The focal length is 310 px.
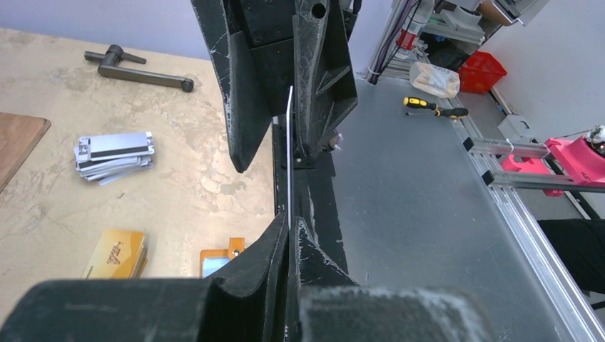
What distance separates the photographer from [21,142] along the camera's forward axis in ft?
1.65

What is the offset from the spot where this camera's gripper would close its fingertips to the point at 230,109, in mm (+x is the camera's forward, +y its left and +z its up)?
(12, 33, 58)

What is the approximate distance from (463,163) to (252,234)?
0.56 m

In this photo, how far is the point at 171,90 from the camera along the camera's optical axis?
0.68 meters

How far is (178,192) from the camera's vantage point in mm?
529

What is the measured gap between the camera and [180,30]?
75.4cm

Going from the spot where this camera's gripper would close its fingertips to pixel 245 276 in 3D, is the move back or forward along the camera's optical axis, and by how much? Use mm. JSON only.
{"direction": "back", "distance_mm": 71}

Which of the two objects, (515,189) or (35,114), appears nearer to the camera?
(35,114)

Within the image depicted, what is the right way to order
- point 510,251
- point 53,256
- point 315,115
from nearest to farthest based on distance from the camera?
point 315,115
point 53,256
point 510,251

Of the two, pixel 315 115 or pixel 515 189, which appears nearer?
pixel 315 115

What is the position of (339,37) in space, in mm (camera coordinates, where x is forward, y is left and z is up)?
(184, -20, 82)

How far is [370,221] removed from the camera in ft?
1.90

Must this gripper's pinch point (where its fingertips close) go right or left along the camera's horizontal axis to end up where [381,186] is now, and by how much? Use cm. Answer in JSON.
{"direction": "right", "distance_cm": 16.3}

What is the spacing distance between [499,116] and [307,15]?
299.5cm

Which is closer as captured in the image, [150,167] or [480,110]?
[150,167]

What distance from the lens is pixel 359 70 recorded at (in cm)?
90.4

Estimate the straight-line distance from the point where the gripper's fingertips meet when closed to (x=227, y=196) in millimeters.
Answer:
423

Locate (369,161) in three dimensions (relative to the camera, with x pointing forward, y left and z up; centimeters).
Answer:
(68.3, -13.9, 2.7)

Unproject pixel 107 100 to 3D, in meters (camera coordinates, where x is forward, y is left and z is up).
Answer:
(0.621, 0.409, 0.151)

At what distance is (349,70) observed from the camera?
19.3cm

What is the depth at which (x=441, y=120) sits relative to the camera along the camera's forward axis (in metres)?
0.86

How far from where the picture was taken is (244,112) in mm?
170

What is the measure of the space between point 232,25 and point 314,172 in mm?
458

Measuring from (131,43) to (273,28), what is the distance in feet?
2.46

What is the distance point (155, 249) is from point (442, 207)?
0.55 metres

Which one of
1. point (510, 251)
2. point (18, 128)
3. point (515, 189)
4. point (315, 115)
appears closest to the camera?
point (315, 115)

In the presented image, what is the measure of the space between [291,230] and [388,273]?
0.44m
